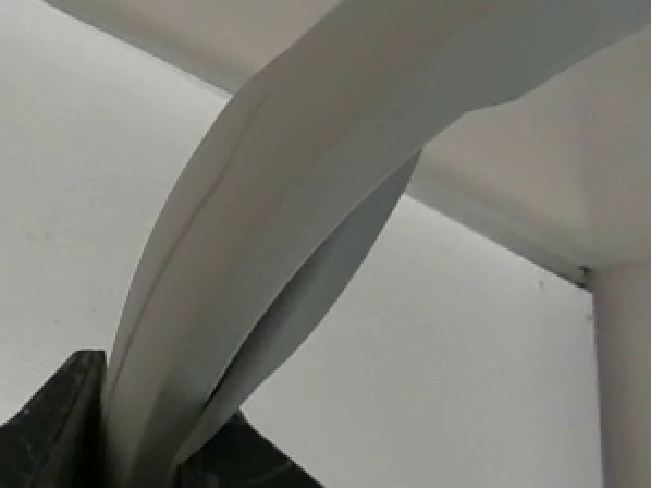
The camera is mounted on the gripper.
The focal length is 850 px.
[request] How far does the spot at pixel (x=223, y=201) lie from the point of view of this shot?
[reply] The camera is 10.1 cm from the spot at pixel (x=223, y=201).
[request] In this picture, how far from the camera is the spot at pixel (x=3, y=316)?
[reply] That's 51.4 cm.
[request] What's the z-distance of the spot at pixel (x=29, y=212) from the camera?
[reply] Maybe 54.5 cm.
